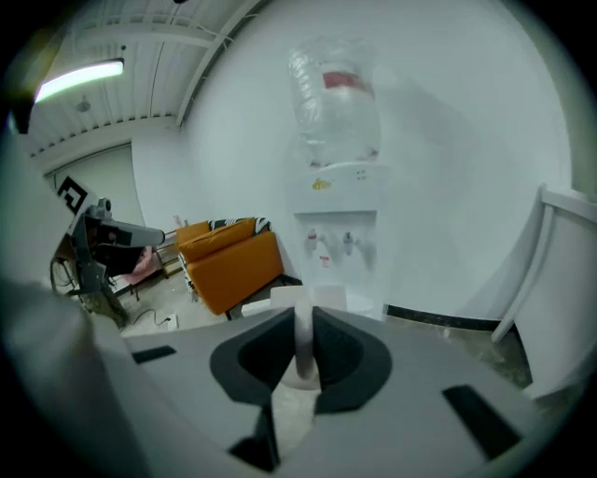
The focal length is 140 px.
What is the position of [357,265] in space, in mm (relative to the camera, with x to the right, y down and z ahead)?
(159, 80, 386)

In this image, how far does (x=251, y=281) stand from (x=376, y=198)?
3.283 ft

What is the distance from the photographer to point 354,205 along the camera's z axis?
0.30 metres

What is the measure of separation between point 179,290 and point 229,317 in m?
1.34

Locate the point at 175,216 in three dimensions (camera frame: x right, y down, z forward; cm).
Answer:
(-225.0, -38.2, 200.5)

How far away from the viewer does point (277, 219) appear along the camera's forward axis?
107.0 cm

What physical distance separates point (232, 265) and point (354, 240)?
82.1 centimetres

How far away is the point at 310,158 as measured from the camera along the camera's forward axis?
1.387 ft

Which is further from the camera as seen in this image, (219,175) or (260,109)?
(219,175)

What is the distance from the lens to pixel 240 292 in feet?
3.07

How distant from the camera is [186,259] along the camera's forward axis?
689mm

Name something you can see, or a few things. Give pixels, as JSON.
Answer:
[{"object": "water dispenser", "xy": [341, 214]}]

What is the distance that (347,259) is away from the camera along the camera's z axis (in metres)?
0.40

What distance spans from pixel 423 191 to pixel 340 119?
0.45m

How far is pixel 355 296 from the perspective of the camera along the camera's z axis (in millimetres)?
423

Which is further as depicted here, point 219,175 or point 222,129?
point 219,175

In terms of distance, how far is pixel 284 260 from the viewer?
1.21m

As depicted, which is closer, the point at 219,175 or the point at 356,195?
the point at 356,195
